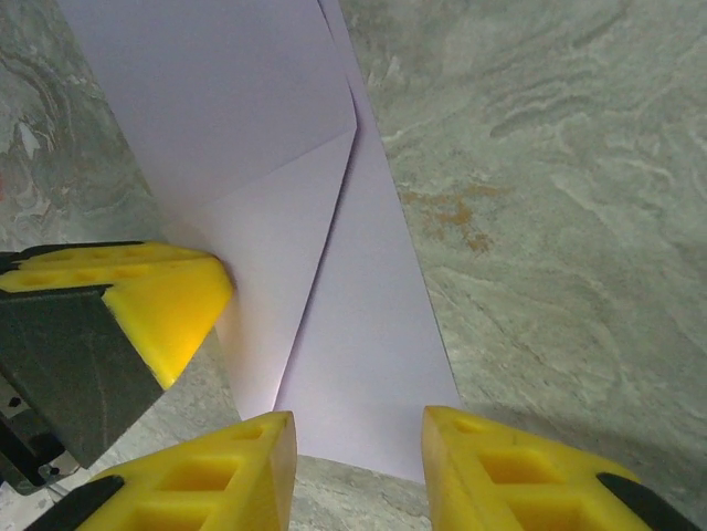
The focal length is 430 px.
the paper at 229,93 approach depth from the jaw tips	6.1 cm.
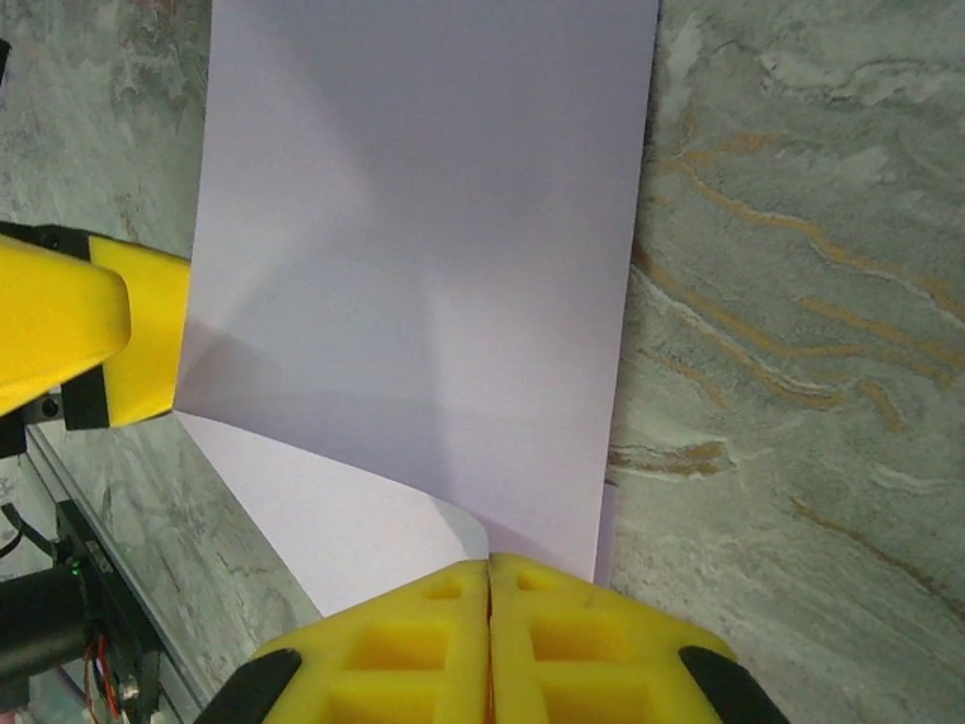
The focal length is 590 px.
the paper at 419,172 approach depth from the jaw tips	6.4 cm.
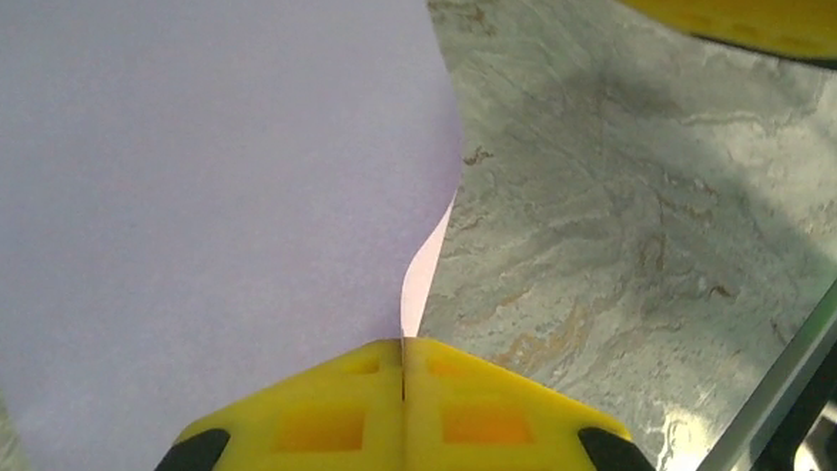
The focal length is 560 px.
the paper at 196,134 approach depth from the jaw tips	6.3 cm.
